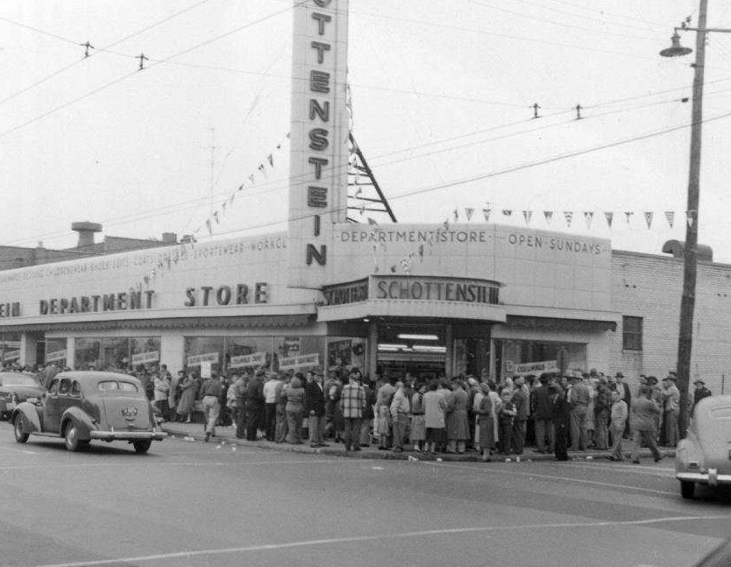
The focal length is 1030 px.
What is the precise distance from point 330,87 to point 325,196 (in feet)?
9.20

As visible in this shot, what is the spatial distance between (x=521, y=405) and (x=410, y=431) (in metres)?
2.47

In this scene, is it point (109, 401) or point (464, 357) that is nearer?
point (109, 401)

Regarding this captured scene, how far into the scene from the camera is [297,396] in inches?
912

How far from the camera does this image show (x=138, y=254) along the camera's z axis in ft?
123

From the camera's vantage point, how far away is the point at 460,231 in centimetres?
2825

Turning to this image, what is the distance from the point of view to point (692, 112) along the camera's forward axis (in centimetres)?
2191

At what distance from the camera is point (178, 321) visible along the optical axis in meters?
34.7

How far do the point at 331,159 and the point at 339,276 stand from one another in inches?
133

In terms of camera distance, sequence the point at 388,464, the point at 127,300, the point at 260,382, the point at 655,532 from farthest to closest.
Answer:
the point at 127,300 → the point at 260,382 → the point at 388,464 → the point at 655,532

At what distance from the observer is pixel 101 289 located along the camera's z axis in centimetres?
3929

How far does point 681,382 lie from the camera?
22.2 metres

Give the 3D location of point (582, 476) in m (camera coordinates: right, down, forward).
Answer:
(3.83, 3.42, 18.53)

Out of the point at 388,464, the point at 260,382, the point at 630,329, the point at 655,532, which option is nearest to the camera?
the point at 655,532

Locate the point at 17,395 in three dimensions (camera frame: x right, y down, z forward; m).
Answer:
(-10.54, 3.40, 30.72)

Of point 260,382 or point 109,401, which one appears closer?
point 109,401

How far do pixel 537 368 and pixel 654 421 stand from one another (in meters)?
7.24

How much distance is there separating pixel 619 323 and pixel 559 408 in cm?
891

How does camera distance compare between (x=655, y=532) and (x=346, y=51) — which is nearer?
(x=655, y=532)

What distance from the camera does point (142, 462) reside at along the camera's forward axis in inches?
712

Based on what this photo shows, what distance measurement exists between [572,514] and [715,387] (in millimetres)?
21777

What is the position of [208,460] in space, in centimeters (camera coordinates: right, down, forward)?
(-293, 330, 1906)

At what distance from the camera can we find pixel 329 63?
1047 inches
